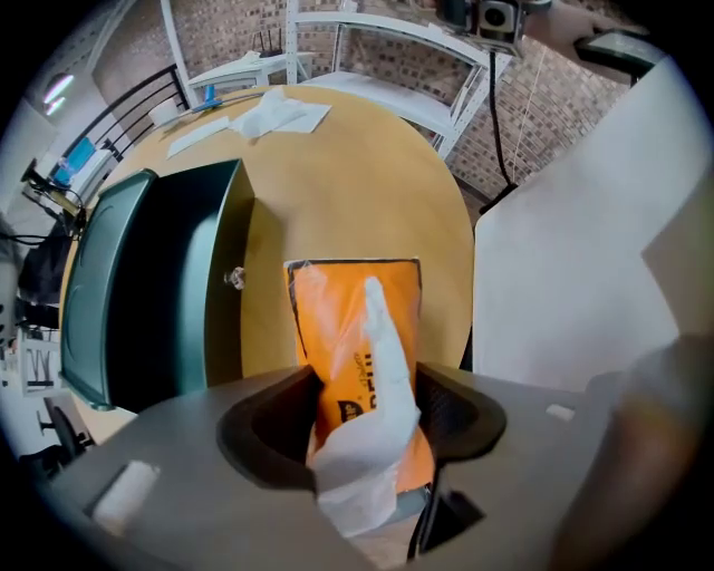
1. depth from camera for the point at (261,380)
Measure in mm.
54 millimeters
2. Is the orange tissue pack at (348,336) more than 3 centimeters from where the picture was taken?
yes
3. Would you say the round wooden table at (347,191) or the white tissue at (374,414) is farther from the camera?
the round wooden table
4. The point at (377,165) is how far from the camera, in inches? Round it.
10 inches
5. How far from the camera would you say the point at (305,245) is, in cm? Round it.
20 centimeters
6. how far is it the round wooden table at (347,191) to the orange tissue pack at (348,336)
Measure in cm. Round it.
23 centimeters
